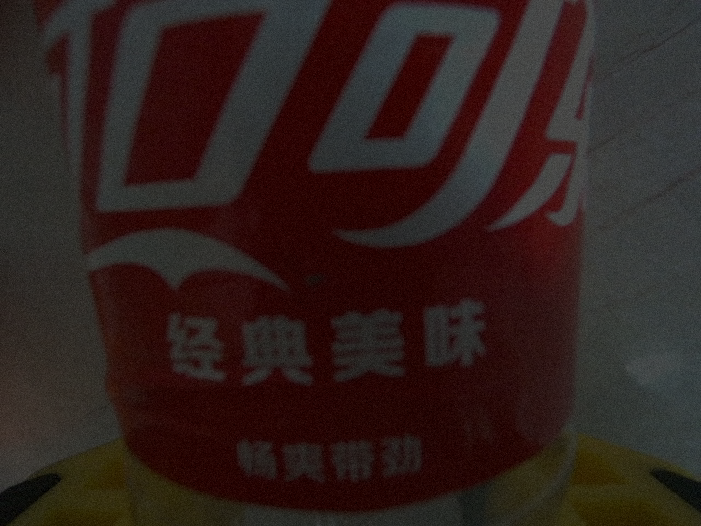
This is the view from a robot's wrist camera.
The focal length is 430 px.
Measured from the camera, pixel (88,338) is 0.130 meters away.
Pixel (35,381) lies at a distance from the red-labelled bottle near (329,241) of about 0.136 meters.
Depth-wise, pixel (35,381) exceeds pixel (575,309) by 0.048 meters.
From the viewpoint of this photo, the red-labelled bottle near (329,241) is 0.055 meters away.
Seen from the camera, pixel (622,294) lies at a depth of 0.092 meters.
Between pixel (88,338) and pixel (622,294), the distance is 0.144 meters.
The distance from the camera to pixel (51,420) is 0.140 meters.
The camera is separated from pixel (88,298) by 0.127 meters.
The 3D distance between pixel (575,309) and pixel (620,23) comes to 0.057 meters.
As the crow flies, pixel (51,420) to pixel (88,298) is 0.048 meters.
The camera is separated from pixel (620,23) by 0.083 meters.
